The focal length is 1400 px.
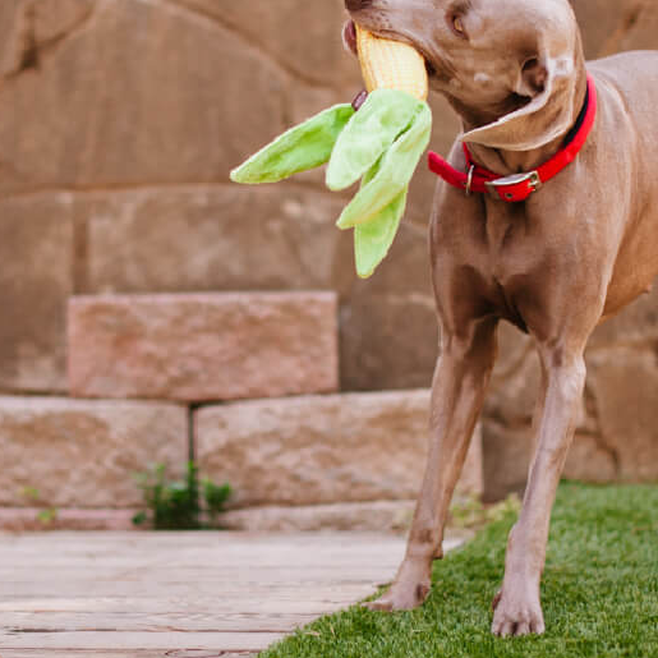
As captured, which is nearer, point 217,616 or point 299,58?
point 217,616

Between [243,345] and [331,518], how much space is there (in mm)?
584

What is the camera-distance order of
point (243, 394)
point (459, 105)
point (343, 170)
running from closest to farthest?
point (343, 170) → point (459, 105) → point (243, 394)

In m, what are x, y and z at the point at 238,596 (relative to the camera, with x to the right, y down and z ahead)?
(-0.18, 0.52, 2.74)

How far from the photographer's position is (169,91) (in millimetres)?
4456

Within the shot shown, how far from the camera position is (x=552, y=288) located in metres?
2.48

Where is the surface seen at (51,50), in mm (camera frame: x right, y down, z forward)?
(-888, -892, 4447)

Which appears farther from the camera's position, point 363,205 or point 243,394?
point 243,394

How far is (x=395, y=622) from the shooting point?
2320 millimetres

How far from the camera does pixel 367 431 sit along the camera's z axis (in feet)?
13.7

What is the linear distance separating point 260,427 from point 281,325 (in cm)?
32

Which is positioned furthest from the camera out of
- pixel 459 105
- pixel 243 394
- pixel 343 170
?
pixel 243 394

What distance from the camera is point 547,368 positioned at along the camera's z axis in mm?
2527

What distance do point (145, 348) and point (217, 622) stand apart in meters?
1.94

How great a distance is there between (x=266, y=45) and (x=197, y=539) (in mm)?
1598

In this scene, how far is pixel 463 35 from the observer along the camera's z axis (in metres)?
2.33

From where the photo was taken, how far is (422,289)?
4.40m

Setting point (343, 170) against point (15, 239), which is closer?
point (343, 170)

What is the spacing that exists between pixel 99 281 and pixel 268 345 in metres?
0.62

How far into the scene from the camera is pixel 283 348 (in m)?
4.26

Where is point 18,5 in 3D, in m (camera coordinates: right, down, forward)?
(-0.99, -1.04, 4.44)

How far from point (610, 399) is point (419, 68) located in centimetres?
229

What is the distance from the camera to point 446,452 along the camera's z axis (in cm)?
258
